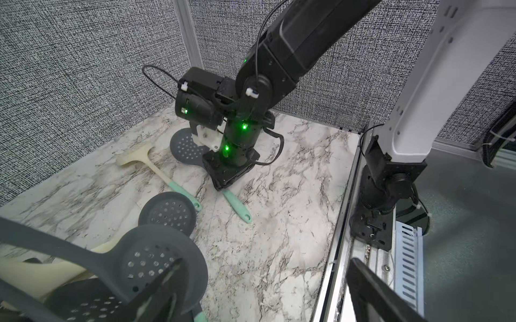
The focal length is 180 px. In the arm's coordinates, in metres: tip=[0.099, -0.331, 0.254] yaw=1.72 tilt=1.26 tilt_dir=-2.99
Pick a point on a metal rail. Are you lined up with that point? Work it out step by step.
Metal rail: pixel (343, 223)
Spot straight below the gripper: below the image
Offset right in the image ≈ 0.163 m
Offset up in the image ≈ 0.151 m
Image right, in the arm's axes = (cos(yaw), sin(yaw)) = (cos(1.72), sin(1.72)) = (-0.149, 0.989)
Image up, in the arm's axes = (-sin(yaw), cos(yaw)) = (-0.989, -0.149)
Move = offset right × image right + offset up × image up = 0.163 × (-0.149, 0.989) + 0.151 × (-0.989, -0.149) = (-0.174, 0.139) m
Target = tip + move = (0.099, -0.331) + (-0.174, 0.139) = (-0.075, -0.192) m
Distance to move = √((-0.174)² + 0.139²) = 0.223 m
Lined up (within 0.02 m)? 0.223 ≥ 0.02, so no
